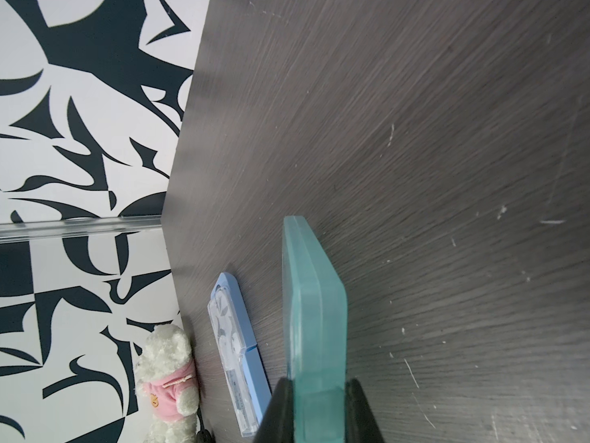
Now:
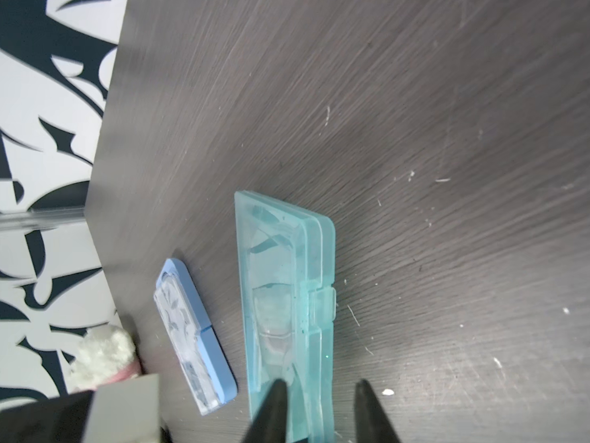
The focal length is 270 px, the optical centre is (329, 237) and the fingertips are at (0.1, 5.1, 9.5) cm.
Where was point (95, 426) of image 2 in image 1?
out of view
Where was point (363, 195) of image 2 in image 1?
[432, 230]
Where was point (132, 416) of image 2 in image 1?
out of view
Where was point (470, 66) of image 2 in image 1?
out of view
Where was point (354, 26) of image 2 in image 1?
[431, 27]
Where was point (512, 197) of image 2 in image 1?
out of view
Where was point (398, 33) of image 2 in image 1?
[491, 30]
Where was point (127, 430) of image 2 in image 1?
out of view
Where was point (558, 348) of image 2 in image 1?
out of view
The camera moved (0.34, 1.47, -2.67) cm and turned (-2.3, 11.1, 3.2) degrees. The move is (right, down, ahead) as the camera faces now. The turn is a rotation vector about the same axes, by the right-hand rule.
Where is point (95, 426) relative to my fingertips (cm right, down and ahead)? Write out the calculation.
Same point in image 1: out of view, so can't triangulate
Estimated depth ≈ 8.6 cm
Right of the camera ≈ -7.4 cm
Down from the camera ≈ 5.6 cm
Offset = (right, down, depth) - fingertips = (-7.4, 5.6, 8.6) - (0.1, 5.1, 9.5) = (-7.5, 0.5, -0.9) cm
If I closed now, would that point be between the fingertips? no
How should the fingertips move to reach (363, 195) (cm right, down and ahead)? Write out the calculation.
Same point in image 1: (432, 230)
Lens distortion: small, but non-square pixels can throw off triangulation
Estimated depth ≈ 18.4 cm
Right of the camera ≈ 2.4 cm
Down from the camera ≈ -2.7 cm
Offset = (right, down, depth) - fingertips = (2.4, -2.7, 18.4) - (0.1, 5.1, 9.5) = (2.3, -7.8, 8.9) cm
If I closed now, would that point be between the fingertips? no
